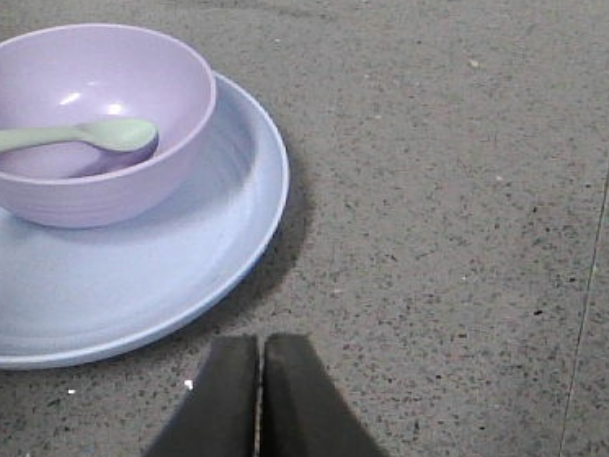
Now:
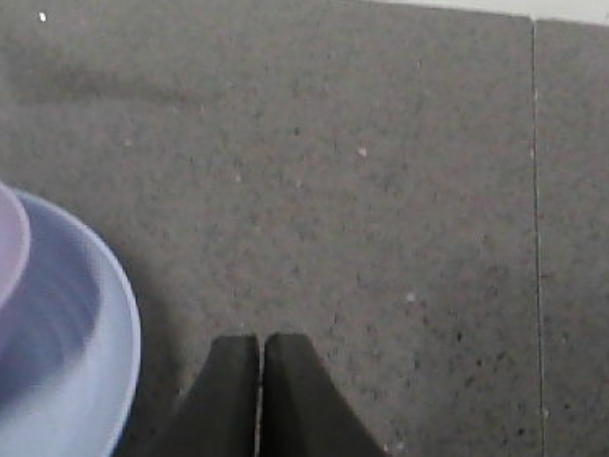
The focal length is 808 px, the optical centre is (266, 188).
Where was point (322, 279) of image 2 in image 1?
[428, 158]
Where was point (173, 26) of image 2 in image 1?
out of view
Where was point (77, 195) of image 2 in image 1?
[236, 77]
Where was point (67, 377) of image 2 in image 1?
[230, 202]
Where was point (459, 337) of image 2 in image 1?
[534, 210]
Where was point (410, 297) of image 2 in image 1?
[498, 178]
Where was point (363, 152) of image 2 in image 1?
[474, 64]
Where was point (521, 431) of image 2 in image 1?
[573, 279]
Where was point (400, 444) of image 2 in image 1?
[476, 277]
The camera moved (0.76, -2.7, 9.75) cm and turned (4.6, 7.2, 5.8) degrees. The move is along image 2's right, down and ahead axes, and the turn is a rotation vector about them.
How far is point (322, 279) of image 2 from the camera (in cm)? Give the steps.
Match in image 1: (428, 158)
Lens distortion: small
With the camera's turn undone = (428, 158) rotated by (-4.6, -7.2, -5.8) degrees = (324, 212)
Parallax in y = 212 - 279 = -67 px
Pixels from centre = 212 - 188 = 24 px
Depth = (focal length · move down - pixels from centre · move ahead) / parallax = (808 · (-2.7) - 24 · 9.75) / (-67) = (-2181.6 - 234) / (-67) = -2415.6 / (-67) = 36.1 cm
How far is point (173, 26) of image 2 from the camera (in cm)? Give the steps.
Match in image 1: out of view, so can't triangulate
Depth by eye ≈ 54.7 cm
